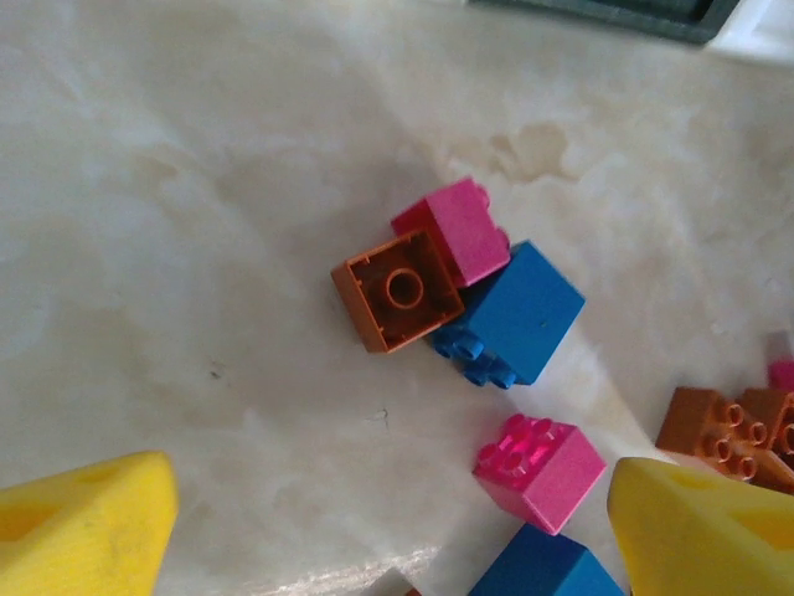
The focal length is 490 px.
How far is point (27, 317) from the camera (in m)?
0.14
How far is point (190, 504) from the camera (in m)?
0.15
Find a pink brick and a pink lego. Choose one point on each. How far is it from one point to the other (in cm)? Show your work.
Pink brick: at (782, 371), depth ≈ 24.3 cm
Pink lego: at (544, 466), depth ≈ 15.9 cm
Gap across the image ≈ 14.9 cm
Depth gap = 24.3 - 15.9 = 8.4 cm
Total distance = √(gap across the image² + depth gap²) = √(14.9² + 8.4²) = 17.1 cm
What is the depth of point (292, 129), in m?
0.17
